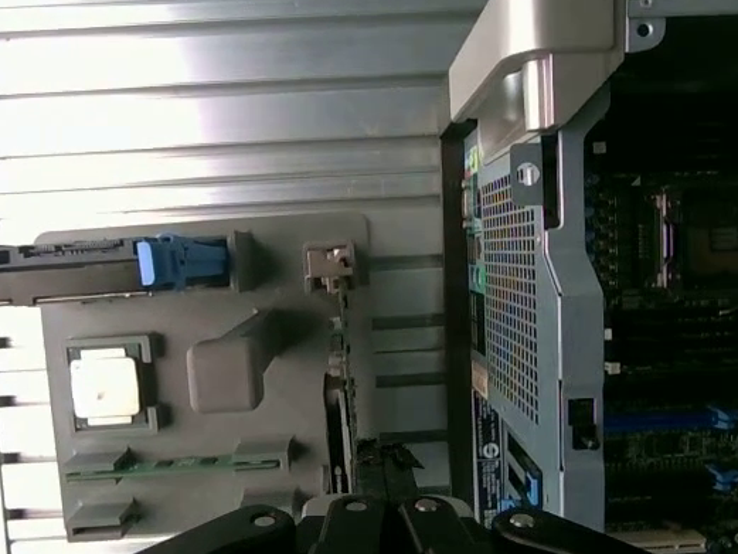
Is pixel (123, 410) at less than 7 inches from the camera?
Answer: no
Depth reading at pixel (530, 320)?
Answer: about 9.6 inches
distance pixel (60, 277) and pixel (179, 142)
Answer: about 7.0 inches
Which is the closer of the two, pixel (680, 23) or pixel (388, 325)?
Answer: pixel (680, 23)
